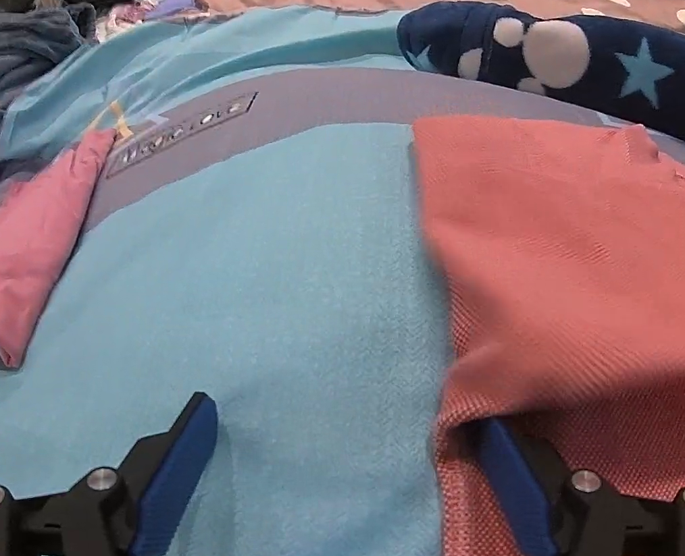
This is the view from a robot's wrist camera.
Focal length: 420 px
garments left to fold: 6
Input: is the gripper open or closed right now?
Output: it's open
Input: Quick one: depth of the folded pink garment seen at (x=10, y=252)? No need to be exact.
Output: That's 27 centimeters.
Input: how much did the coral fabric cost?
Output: i can't tell its price from a photo.
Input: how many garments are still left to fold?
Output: there are 6 garments left to fold.
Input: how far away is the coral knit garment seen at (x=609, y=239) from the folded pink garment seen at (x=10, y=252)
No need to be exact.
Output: Around 40 centimeters.
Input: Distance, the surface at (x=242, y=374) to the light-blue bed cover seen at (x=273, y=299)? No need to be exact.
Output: That's roughly 3 centimeters.
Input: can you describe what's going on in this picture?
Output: a gripper with blue pads is reaching over a light blue cover with a grey band, and one of its fingers is tucked into a coral piece of fabric on the right. there's a folded pink cloth on the left and a dark navy item with stars and pale spots at the back. some more fabric is piled up in the top left corner.
